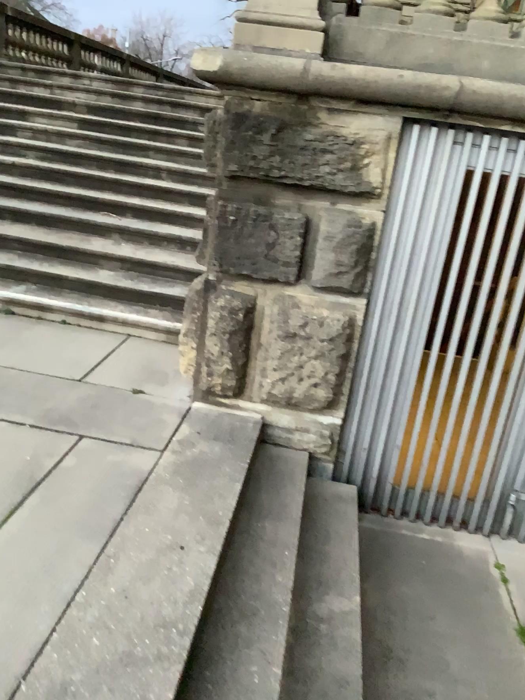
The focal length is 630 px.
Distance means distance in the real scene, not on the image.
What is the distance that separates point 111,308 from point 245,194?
1.83 m

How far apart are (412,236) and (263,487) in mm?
1454

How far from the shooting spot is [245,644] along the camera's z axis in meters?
2.11

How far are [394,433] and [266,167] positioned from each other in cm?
162

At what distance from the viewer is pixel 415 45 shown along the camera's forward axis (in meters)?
2.95

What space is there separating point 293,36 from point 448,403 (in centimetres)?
201

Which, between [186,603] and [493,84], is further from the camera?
[493,84]

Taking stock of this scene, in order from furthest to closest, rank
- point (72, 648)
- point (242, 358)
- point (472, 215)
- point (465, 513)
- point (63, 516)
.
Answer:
point (465, 513) > point (242, 358) > point (472, 215) > point (63, 516) > point (72, 648)

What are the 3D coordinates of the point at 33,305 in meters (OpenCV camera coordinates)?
(-1.65, -0.32, 4.56)

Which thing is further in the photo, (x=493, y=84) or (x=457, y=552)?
(x=457, y=552)

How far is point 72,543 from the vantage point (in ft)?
7.40

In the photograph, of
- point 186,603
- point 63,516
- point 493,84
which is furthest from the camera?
point 493,84

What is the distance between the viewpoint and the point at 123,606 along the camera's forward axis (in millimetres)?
1992

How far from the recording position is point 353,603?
2.63 m

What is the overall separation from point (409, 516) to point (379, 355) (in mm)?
989

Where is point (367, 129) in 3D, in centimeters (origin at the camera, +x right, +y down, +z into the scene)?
(49, -103, 293)

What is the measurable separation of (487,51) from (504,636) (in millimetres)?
2689

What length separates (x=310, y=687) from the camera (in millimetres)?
2201

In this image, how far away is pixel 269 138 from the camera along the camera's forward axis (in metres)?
2.99

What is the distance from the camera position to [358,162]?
9.81ft

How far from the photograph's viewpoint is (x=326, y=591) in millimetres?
2667

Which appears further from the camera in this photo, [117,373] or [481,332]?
[117,373]

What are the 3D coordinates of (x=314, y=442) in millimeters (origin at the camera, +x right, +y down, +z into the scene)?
(286, 512, 3510)
